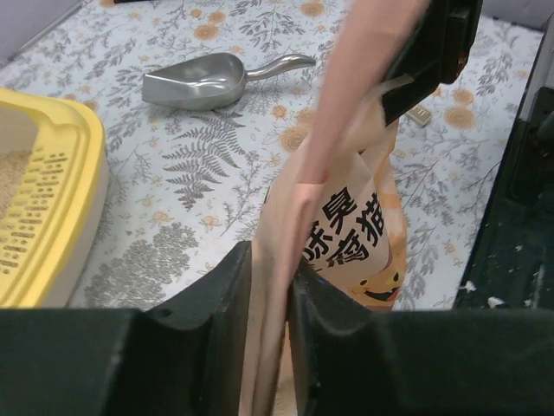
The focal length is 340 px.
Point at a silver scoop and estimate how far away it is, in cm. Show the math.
Location: (206, 82)
Endpoints: (144, 101), (304, 55)
Span in pixels = √((304 − 144)² + (101 − 55)²) = 166 px
Actual span ≈ 21.8 cm
Depth = focal length × actual span ÷ span in pixels = 340 × 21.8 ÷ 166 = 44.7 cm
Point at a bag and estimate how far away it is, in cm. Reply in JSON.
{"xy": [372, 233], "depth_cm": 20.2}
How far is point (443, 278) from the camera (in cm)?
35.1
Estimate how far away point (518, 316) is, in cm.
3.4
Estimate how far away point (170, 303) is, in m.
0.08
